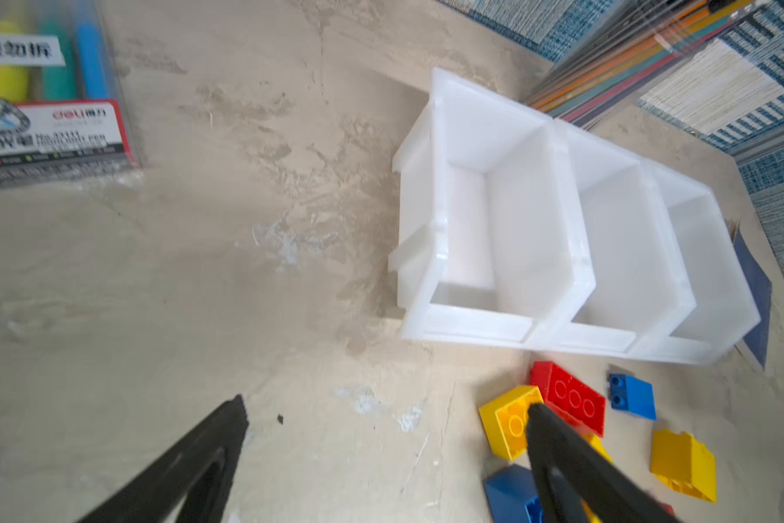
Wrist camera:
Relative to the gripper's fingertips, which is farther away, the long red lego at <570, 398> or the yellow brick at <684, 467>? Return JSON. -> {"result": "yellow brick"}
If the camera stays put, does the small blue plastic brick at <631, 393> need to go right or left to end up horizontally centred? Return JSON. -> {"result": "left"}
